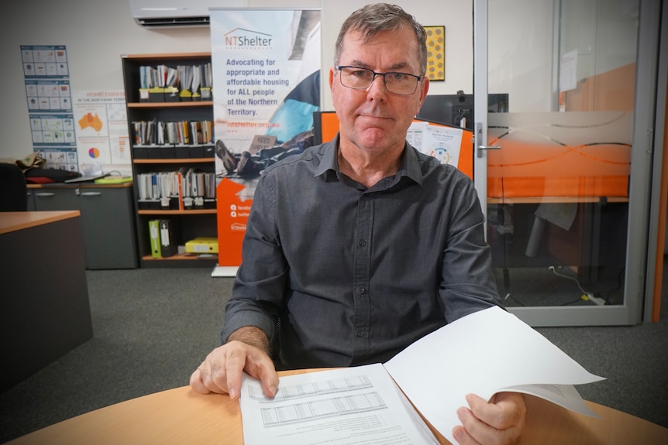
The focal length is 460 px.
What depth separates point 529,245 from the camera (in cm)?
282

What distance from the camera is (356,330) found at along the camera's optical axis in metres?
1.04

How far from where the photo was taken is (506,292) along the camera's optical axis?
2861 millimetres

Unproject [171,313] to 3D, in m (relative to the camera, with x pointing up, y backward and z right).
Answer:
(-0.60, -3.01, -1.07)

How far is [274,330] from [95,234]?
12.0ft

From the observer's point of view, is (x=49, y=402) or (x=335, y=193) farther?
(x=49, y=402)

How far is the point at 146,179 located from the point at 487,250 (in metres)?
3.71

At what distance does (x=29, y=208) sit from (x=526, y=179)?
4.07 m

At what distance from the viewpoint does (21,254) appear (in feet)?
7.10

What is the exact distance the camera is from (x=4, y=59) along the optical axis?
170 inches

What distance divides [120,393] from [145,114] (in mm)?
2947

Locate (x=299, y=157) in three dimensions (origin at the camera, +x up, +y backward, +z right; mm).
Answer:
(166, -1163, -88)

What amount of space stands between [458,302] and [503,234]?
77.7 inches

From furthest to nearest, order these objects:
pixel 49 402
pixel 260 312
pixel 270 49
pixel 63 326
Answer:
1. pixel 270 49
2. pixel 63 326
3. pixel 49 402
4. pixel 260 312

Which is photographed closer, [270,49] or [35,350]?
[35,350]

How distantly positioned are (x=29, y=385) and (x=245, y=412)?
2.03 metres

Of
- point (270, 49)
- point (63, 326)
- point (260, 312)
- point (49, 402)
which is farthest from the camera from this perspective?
point (270, 49)

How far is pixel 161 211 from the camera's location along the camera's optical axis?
409cm

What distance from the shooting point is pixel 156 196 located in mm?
4133

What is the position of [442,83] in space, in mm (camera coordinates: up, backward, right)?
(1292, -4254, 1007)

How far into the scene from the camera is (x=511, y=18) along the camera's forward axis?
2.55 meters

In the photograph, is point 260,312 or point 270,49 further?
point 270,49

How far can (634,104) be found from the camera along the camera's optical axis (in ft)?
8.21
